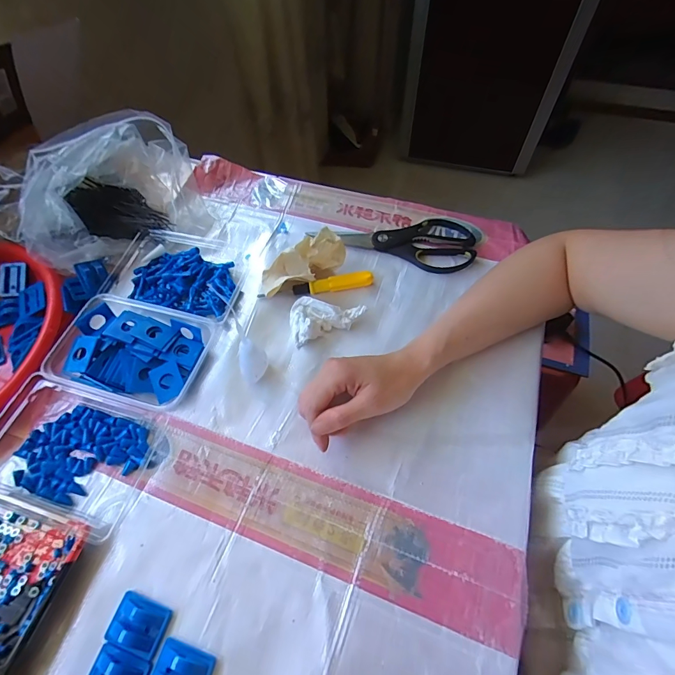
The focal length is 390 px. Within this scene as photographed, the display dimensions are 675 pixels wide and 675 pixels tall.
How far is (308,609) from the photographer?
1.088 feet

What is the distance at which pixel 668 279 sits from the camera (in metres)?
0.32

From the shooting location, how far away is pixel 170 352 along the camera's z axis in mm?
437

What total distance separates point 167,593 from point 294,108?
162.2cm

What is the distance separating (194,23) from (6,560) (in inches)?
53.19

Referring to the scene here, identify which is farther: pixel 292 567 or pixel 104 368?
pixel 104 368

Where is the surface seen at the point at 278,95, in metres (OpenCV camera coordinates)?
(-0.226, -0.918, 1.409)

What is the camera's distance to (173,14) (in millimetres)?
1044

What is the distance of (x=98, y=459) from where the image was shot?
393mm

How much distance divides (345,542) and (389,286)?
0.29 meters

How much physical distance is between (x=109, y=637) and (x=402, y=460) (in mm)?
284

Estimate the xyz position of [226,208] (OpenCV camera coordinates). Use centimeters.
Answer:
(-17.2, -20.0, 58.1)

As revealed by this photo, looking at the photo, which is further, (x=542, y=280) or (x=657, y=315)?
(x=542, y=280)

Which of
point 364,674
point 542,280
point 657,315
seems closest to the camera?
point 364,674

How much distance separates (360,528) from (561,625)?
0.714 feet

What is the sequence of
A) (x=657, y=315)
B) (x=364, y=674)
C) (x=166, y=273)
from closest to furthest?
(x=364, y=674)
(x=657, y=315)
(x=166, y=273)

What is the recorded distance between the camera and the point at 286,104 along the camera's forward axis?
1463 millimetres

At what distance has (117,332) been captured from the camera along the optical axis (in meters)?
0.43

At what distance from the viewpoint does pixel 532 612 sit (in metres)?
0.41

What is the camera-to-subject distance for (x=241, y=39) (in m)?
1.15

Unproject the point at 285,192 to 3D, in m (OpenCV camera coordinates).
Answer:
(-0.081, -0.227, 0.589)

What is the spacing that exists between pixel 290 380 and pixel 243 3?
3.997ft

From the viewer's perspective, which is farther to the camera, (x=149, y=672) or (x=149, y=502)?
(x=149, y=502)
